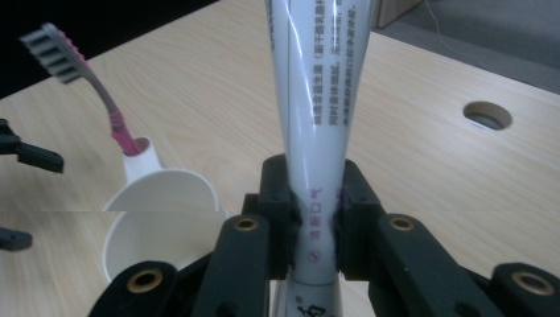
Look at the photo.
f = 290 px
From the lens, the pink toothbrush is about 14.8 centimeters away.
